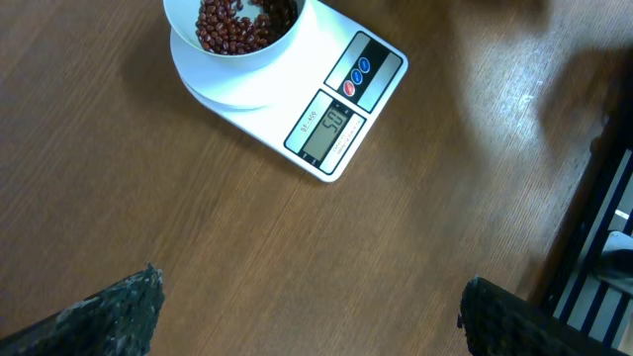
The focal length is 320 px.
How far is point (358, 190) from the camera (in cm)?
32.3
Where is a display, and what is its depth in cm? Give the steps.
Location: (326, 133)
Edge pixels: (311, 155), (339, 112)
Apparent size = sqrt((339 - 311)**2 + (155 - 112)**2) = 51 px
True size ~ 5.1 cm
Distance from the camera = focal length * true size / apparent size = 320 * 5.1 / 51 = 32.0 cm
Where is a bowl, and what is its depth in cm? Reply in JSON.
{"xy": [264, 58], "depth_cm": 27.3}
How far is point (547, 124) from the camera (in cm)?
32.9
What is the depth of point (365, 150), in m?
0.328
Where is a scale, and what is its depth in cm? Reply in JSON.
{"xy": [304, 103], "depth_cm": 31.2}
